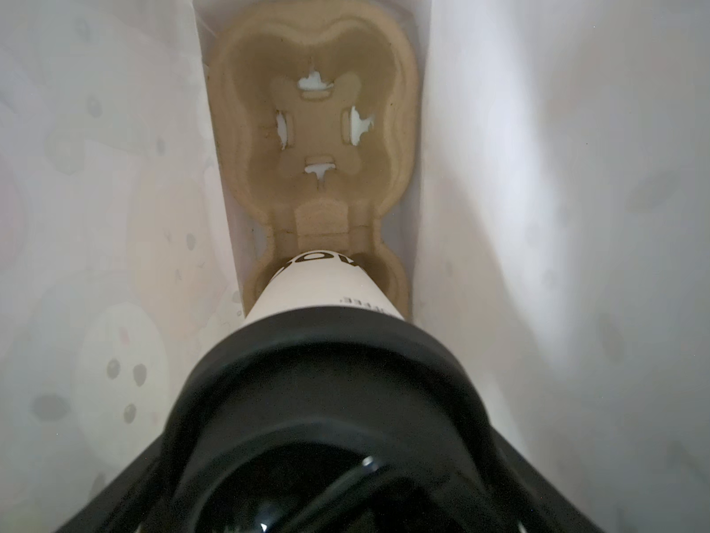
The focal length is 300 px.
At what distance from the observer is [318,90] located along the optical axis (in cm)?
16.8

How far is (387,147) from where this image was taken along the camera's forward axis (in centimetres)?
16.5

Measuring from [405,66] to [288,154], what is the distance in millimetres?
80

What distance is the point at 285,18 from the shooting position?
136 millimetres

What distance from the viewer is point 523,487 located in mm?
70

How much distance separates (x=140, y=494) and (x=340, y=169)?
0.166 metres

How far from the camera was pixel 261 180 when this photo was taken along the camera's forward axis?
17.0 cm

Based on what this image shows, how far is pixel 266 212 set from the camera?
0.171 meters

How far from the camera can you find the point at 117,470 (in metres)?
0.085

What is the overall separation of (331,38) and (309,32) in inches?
0.41

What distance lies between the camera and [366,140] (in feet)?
0.586

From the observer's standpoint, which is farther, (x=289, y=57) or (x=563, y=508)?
(x=289, y=57)

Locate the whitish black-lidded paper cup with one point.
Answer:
[320, 288]

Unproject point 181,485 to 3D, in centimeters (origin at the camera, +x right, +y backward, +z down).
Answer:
(-3.3, -5.4, 3.8)

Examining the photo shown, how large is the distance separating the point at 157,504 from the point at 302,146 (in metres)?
0.167

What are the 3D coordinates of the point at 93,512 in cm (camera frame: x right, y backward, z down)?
(-5.3, -5.7, 4.7)
